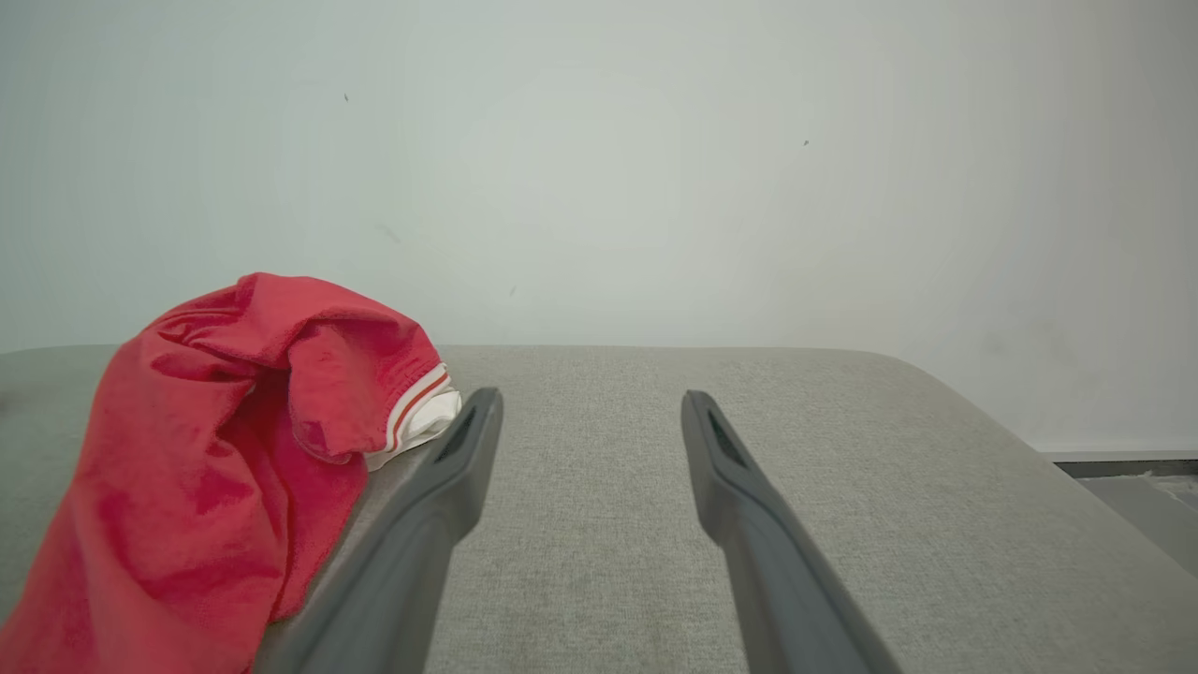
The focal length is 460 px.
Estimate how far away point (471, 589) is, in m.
0.202
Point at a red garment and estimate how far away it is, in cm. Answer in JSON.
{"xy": [330, 363], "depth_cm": 22.6}
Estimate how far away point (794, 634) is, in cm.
5.8
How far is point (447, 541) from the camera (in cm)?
7.6
